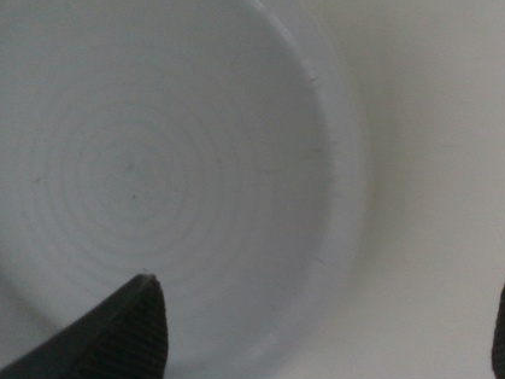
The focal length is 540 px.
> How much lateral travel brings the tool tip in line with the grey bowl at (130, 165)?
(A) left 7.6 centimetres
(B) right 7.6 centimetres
A
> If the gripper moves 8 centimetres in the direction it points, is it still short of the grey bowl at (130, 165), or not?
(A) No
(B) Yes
B
